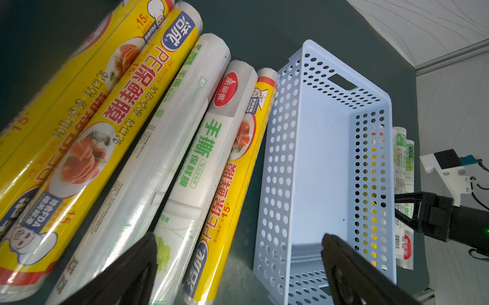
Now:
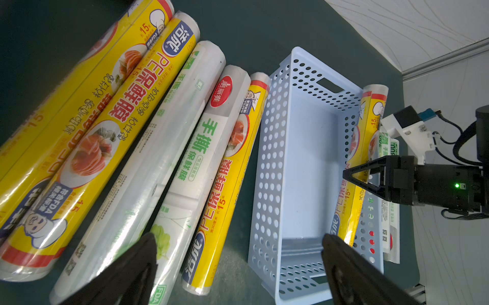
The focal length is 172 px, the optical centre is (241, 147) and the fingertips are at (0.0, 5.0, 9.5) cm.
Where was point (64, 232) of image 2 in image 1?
[54, 246]
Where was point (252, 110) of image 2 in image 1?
[259, 109]
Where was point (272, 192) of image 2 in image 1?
[280, 199]
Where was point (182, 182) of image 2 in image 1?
[183, 189]
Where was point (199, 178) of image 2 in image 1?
[201, 184]
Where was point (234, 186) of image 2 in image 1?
[239, 192]
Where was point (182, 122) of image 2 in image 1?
[183, 123]
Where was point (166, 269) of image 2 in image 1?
[166, 284]
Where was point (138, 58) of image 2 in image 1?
[135, 52]
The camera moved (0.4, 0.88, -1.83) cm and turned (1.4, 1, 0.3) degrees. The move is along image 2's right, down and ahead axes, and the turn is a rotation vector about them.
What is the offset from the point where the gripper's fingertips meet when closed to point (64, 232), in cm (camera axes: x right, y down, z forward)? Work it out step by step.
Same point in image 1: (54, 246)
Lens distortion: small
Corrected for the turn = (54, 246) rotated by (-1.4, -1, -0.3) degrees = (45, 255)
Parallax in y = 255 - 232 = 23 px
Pixels from centre = 255 - 147 = 108 px
Depth = (focal length × move down - pixels from centre × move ahead) / parallax = (172 × 0.88 - 108 × (-1.83)) / 23 = (151.36 - (-197.64)) / 23 = 349 / 23 = 15.2 cm
Right of the camera ≈ -15.7 cm
Down from the camera ≈ 7.1 cm
From the fingertips = (right, down, depth) - fingertips = (-15.7, 7.1, 15.2) - (0.0, 5.0, 9.5) = (-15.7, 2.1, 5.7) cm
Between the fingers? no
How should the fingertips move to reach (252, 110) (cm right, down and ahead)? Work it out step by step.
Same point in image 1: (259, 109)
Lens distortion: small
Corrected for the turn = (259, 109) rotated by (-1.4, -1, -0.3) degrees = (256, 113)
Parallax in x = 256 - 252 = 4 px, too small to triangulate
Depth by eye ≈ 26.6 cm
Right of the camera ≈ 1.6 cm
Down from the camera ≈ -5.3 cm
From the fingertips = (right, down, depth) - fingertips = (1.6, -5.3, 26.6) - (0.0, 5.0, 9.5) = (1.6, -10.3, 17.1) cm
Between the fingers? no
